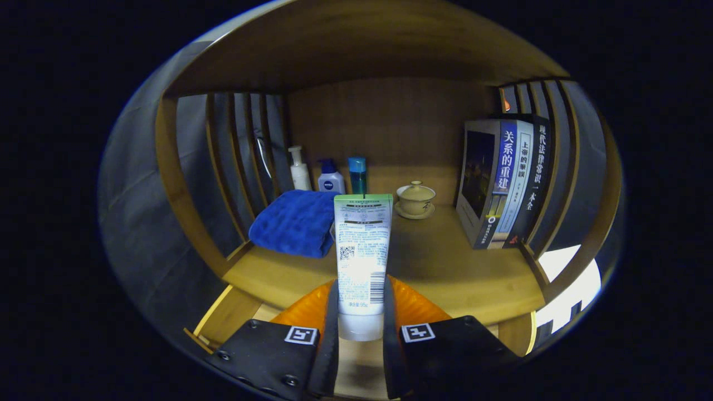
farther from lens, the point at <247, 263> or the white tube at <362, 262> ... the point at <247, 263>
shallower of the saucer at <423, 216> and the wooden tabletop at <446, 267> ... the wooden tabletop
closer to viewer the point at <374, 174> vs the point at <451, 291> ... the point at <451, 291>
